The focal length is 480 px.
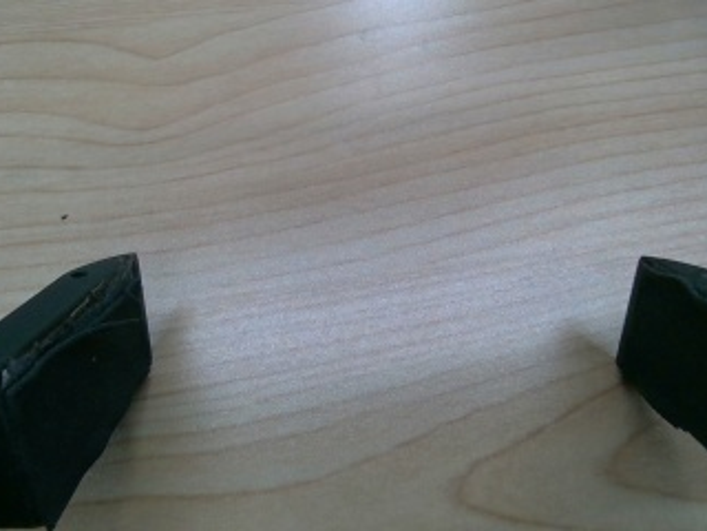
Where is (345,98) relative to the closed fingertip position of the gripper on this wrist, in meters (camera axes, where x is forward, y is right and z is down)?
(0.010, -0.007, -0.049)

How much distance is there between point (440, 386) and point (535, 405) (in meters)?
0.018

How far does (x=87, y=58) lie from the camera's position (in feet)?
0.413

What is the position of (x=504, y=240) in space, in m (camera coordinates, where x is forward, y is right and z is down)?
(0.108, 0.033, -0.006)

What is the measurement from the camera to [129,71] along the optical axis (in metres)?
0.124

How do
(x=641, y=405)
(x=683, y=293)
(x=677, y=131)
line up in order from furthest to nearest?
(x=677, y=131) → (x=641, y=405) → (x=683, y=293)

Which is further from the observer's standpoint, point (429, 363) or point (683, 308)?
point (429, 363)

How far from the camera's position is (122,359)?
0.074 meters

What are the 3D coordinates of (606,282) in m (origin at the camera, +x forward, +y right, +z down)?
(0.104, 0.054, 0.004)

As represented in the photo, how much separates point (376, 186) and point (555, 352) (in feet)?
0.171

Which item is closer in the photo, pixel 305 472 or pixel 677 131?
pixel 305 472

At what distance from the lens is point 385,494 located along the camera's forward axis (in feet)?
0.281

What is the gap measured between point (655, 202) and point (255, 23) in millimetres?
113

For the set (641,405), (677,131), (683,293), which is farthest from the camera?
(677,131)

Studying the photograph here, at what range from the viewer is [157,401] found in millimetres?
91

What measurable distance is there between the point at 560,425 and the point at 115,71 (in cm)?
13.5

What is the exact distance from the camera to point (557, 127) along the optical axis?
0.121 m

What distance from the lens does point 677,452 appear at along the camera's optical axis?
0.297ft

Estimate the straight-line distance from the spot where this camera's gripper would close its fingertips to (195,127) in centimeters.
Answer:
6.1

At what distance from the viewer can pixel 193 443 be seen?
0.288 ft

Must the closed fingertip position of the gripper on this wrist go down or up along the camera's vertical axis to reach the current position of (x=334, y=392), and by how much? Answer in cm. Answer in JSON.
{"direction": "down", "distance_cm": 1.8}

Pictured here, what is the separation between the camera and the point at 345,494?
0.085 metres

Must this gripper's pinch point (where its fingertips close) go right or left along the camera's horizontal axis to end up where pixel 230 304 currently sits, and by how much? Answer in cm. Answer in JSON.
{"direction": "left", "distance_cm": 3.1}

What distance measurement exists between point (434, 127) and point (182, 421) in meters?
0.088

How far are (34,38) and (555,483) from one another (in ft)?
0.549

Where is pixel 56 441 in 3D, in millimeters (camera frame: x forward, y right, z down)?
(60, -39, 23)
